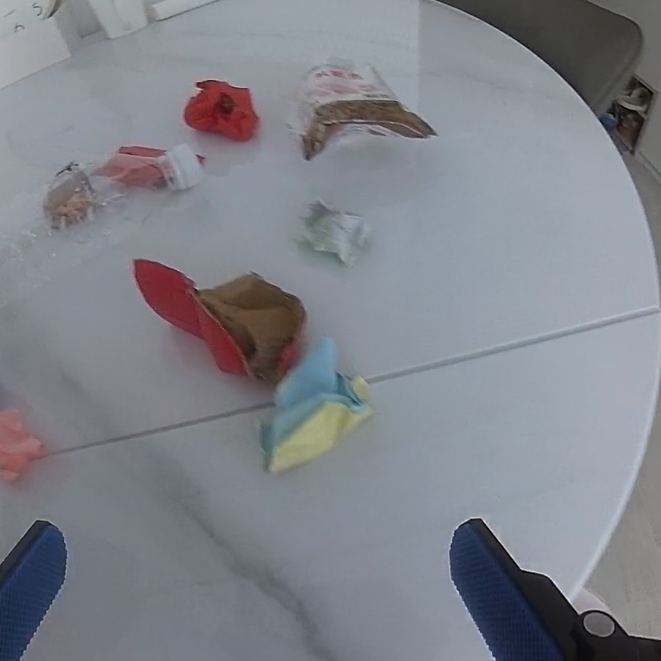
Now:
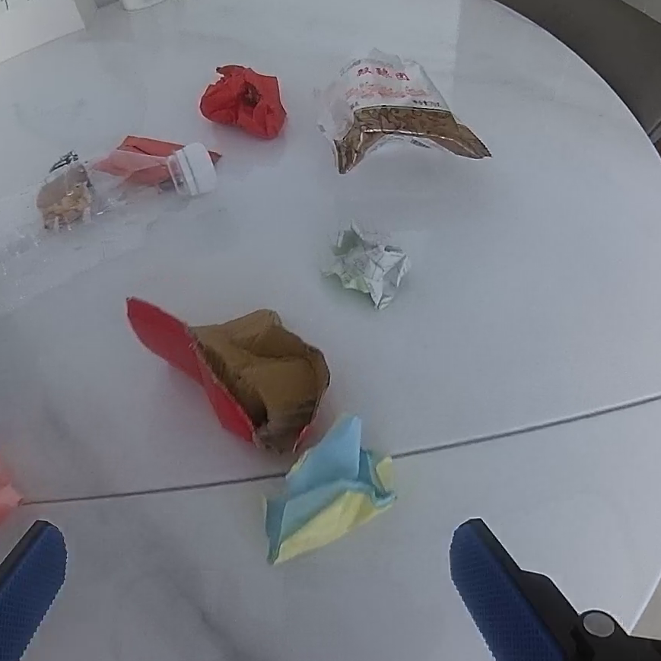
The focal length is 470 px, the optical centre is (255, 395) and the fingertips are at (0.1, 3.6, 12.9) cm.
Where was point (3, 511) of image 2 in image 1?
[26, 460]
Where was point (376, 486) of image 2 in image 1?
[351, 397]
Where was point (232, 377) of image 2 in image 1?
[224, 319]
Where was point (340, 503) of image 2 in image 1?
[322, 412]
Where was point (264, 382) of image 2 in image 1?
[251, 321]
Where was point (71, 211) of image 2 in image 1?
[75, 211]
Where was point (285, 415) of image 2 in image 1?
[271, 346]
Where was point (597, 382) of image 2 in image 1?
[547, 312]
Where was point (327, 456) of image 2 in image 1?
[307, 375]
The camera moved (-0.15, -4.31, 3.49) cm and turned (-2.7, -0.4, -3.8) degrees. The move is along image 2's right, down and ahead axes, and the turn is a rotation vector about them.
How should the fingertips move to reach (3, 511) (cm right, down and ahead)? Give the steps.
Match in image 1: (26, 460)
Lens distortion: too large to triangulate
Depth by eye ≈ 21.2 cm
Right of the camera ≈ -13.0 cm
Down from the camera ≈ 6.0 cm
From the fingertips = (right, down, depth) - fingertips = (-13.0, 6.0, 21.2) - (0.1, 3.6, 12.9) = (-13.1, 2.4, 8.3) cm
If I closed now, would that point be between the fingertips? no
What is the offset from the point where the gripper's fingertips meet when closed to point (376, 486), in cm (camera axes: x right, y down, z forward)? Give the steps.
Match in image 1: (351, 397)
Lens distortion: small
With the camera's turn undone = (351, 397) rotated by (2.7, 0.4, 3.8) degrees = (355, 381)
Shift in y = 381 - 486 = -105 px
Pixels from centre = 381 - 395 = -14 px
Depth = (focal length * move down - pixels from centre * move ahead) / shift = (470 * (-4.31) - (-14) * 3.49) / (-105) = (-2025.7 - (-48.86)) / (-105) = -1976.84 / (-105) = 18.8 cm
Right of the camera ≈ 5.1 cm
Down from the camera ≈ 3.8 cm
From the fingertips = (right, down, depth) - fingertips = (5.1, 3.8, 18.8) - (0.1, 3.6, 12.9) = (5.0, 0.2, 5.9) cm
If I closed now, would that point be between the fingertips? no
